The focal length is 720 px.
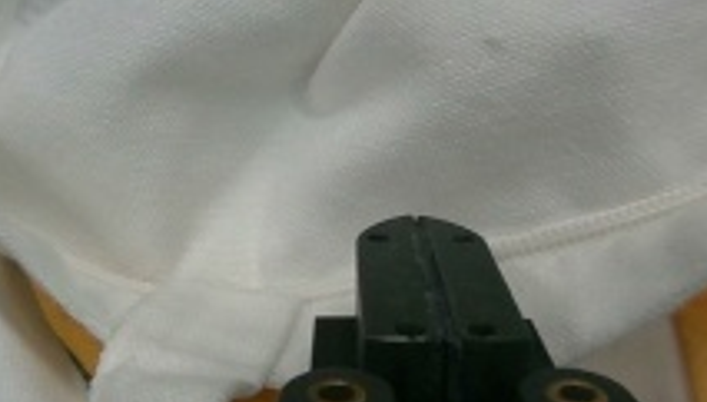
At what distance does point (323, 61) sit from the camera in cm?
10.7

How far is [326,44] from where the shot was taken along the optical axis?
10.6 cm

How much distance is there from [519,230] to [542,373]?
0.037m

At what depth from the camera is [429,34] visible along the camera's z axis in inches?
3.84

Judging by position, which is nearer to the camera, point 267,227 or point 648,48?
point 648,48

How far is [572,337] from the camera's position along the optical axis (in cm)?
10.5

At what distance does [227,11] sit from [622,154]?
0.190 feet

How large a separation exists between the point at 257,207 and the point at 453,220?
0.102 ft

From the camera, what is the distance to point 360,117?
0.106 m

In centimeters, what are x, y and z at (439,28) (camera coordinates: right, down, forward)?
(1.2, -2.3, 9.7)

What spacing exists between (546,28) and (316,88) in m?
0.035

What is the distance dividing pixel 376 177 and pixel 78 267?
0.161 feet

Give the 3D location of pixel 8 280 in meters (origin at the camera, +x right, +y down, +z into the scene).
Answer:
(-0.057, 0.013, 0.118)

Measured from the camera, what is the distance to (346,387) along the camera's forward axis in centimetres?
7.2

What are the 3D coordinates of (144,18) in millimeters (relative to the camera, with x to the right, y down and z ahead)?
(-30, -26, 105)

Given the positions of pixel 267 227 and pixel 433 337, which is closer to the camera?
pixel 433 337

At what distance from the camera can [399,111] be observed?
0.101m

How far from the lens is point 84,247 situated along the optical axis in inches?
4.52

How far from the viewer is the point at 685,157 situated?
0.098 meters
